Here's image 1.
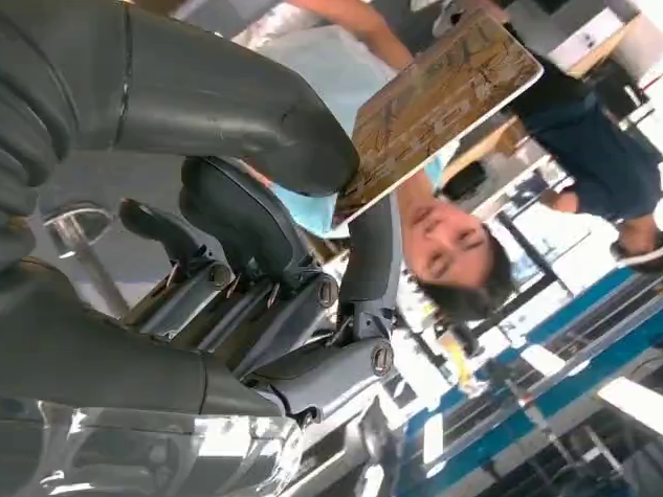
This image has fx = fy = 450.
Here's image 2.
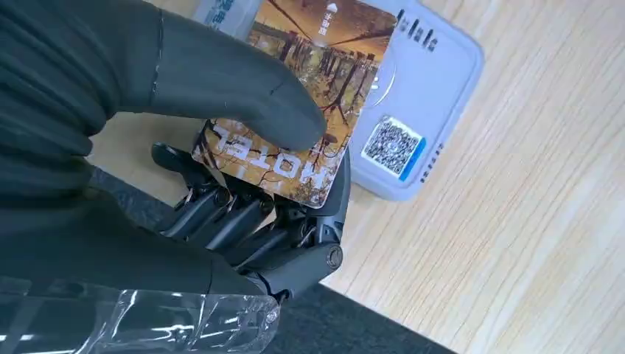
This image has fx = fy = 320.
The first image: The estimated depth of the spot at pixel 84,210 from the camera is 2.04m.
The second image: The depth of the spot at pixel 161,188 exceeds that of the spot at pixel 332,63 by 0.05m.
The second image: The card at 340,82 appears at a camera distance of 0.12m.
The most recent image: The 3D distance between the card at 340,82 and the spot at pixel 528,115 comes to 0.13m.
